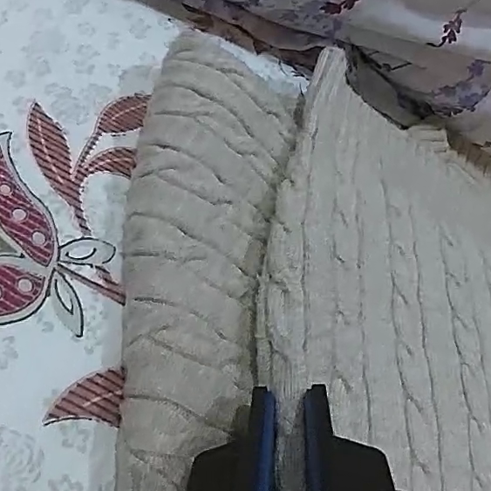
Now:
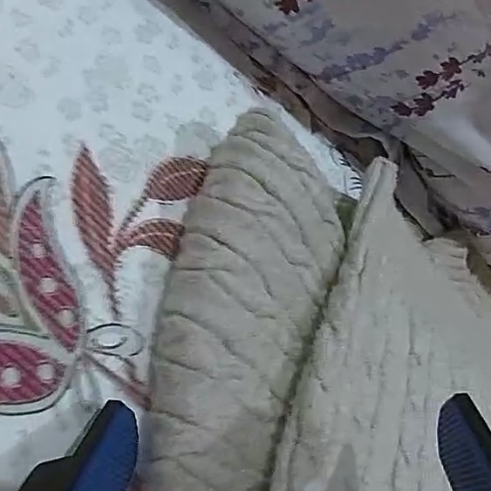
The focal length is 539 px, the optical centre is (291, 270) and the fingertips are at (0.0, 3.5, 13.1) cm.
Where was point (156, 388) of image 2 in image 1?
[127, 283]
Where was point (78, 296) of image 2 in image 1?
[47, 219]
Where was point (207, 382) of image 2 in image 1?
[168, 264]
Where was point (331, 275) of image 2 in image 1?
[285, 159]
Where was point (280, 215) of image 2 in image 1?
[218, 113]
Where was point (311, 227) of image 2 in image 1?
[254, 119]
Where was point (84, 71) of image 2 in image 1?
[23, 47]
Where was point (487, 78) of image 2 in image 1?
out of view
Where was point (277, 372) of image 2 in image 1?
[244, 252]
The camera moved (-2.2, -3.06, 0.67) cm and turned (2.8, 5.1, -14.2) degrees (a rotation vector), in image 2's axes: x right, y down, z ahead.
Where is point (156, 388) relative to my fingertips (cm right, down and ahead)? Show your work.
Same point in image 1: (127, 283)
Lens distortion: small
Without the rotation = (127, 283) rotated by (-2.8, -5.1, 14.2) degrees = (72, 262)
Disparity in y = 262 - 388 = -126 px
Pixels from centre = 262 - 270 = -8 px
Depth = (focal length × move down - pixels from centre × move ahead) / disparity = (539 × (-3.06) - (-8) × 0.67) / (-126) = (-1649.34 - (-5.36)) / (-126) = -1643.98 / (-126) = 13.0 cm
Right of the camera ≈ -3.4 cm
Down from the camera ≈ 3.0 cm
Offset = (right, down, depth) - fingertips = (-3.4, 3.0, 13.0) - (0.0, 3.5, 13.1) = (-3.4, -0.5, -0.1) cm
Between the fingers? maybe
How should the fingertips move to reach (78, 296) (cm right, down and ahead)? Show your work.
Same point in image 1: (47, 219)
Lens distortion: too large to triangulate
Depth by eye ≈ 12.3 cm
Right of the camera ≈ -5.1 cm
Down from the camera ≈ 0.6 cm
Offset = (right, down, depth) - fingertips = (-5.1, 0.6, 12.3) - (0.0, 3.5, 13.1) = (-5.1, -2.9, -0.8) cm
Between the fingers? no
